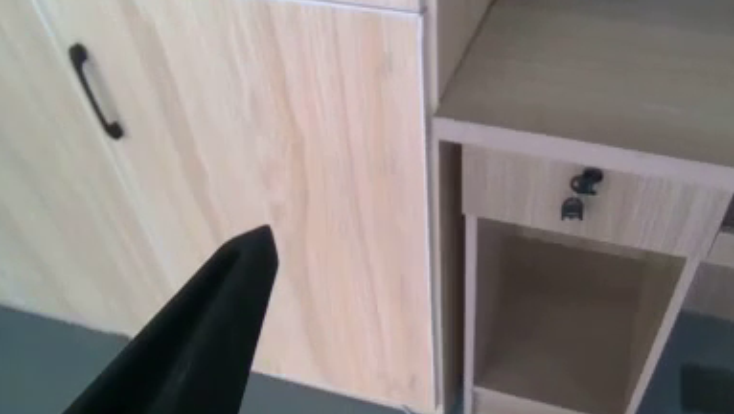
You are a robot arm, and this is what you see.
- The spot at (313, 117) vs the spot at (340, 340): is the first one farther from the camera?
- no
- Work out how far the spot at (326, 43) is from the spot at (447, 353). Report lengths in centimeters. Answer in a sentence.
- They're about 53.0 cm apart.
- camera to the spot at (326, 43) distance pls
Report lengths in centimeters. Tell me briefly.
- Close to 66.3 cm.
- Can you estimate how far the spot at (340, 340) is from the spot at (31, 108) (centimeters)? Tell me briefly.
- About 52.2 cm.
